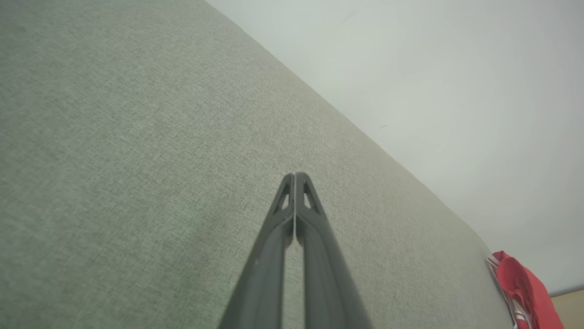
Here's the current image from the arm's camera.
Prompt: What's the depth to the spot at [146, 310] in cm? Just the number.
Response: 11.2

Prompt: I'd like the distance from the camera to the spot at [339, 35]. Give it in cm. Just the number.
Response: 51.0

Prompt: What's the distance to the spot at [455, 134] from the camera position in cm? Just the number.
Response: 60.6

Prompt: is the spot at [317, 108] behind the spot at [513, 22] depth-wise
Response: no

